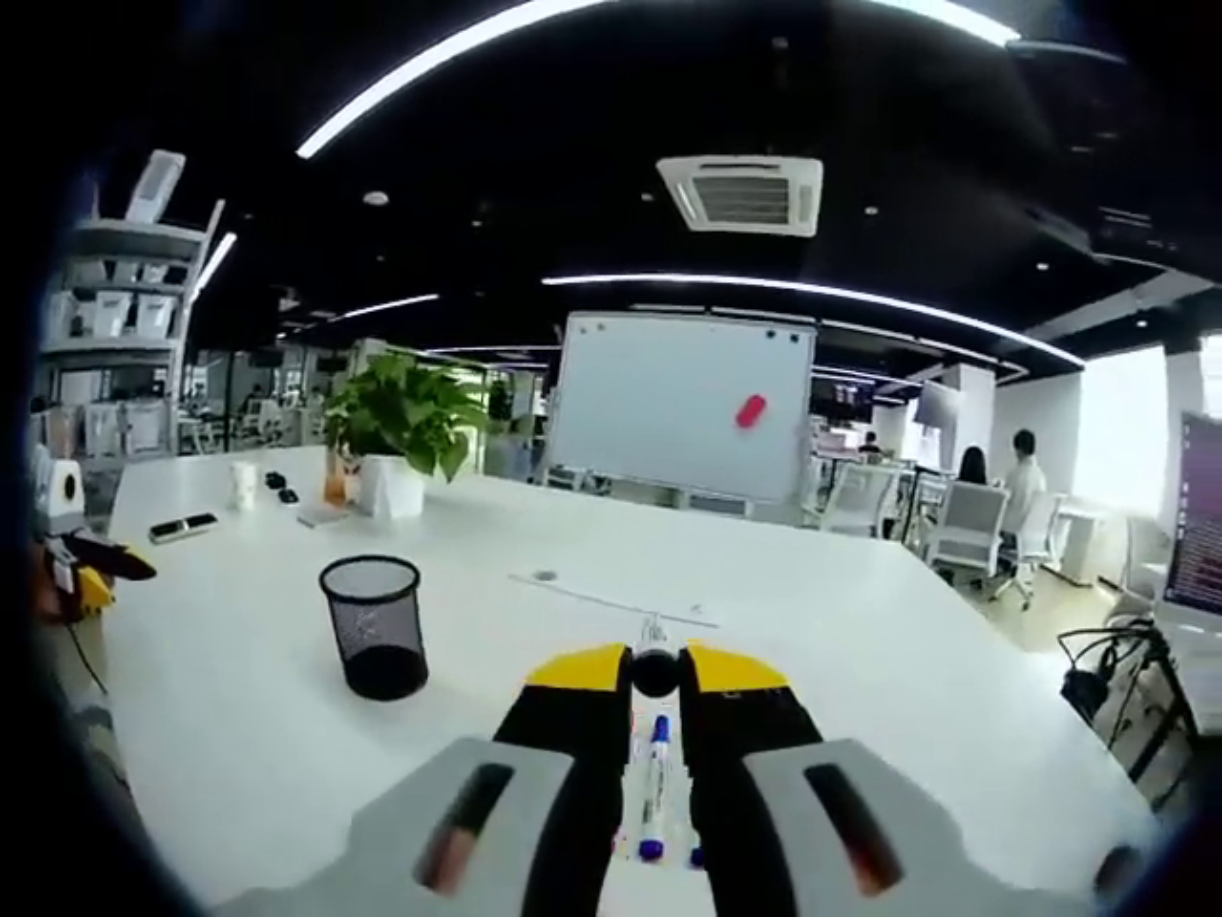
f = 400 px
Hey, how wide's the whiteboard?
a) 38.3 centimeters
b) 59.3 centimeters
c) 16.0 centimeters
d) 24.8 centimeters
b)
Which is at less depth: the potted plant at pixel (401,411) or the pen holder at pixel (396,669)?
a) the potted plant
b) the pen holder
b)
